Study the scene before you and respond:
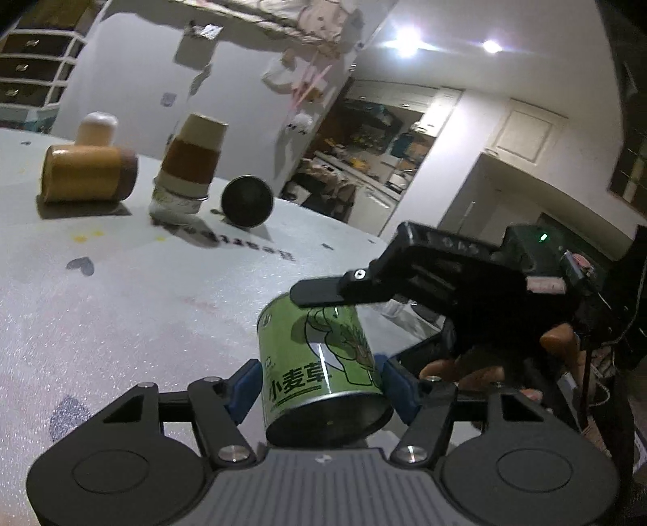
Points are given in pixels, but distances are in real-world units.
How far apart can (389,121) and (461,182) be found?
59.19 inches

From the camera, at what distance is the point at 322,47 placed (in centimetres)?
94.4

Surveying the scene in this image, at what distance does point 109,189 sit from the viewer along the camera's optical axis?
0.28m

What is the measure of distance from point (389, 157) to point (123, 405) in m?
3.28

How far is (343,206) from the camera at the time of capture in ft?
5.33

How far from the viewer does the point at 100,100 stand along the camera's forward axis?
73.5 cm

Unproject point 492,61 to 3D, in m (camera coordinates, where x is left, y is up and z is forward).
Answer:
(-1.028, 1.412, 1.185)

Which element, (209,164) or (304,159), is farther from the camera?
(304,159)

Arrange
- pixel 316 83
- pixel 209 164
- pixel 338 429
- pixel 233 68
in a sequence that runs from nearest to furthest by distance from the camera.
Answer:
pixel 338 429, pixel 209 164, pixel 233 68, pixel 316 83

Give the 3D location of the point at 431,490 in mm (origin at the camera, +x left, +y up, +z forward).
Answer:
(-21, -38, 47)

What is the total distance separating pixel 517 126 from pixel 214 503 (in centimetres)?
211.6

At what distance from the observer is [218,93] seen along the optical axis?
95.5 cm

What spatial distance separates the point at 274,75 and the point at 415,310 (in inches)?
43.55

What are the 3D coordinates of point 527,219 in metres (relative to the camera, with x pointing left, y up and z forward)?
(-1.463, 0.541, 1.737)

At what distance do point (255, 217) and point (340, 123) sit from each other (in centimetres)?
340.8

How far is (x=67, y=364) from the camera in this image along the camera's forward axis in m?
0.13

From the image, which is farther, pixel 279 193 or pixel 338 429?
pixel 279 193

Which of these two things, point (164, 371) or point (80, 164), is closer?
point (164, 371)

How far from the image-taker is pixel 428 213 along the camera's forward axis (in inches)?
75.76

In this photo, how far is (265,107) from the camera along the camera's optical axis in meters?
1.07

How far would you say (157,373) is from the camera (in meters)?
0.17

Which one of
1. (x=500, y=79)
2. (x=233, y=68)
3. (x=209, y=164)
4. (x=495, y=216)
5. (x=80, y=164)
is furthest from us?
(x=495, y=216)

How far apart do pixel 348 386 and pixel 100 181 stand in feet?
1.13
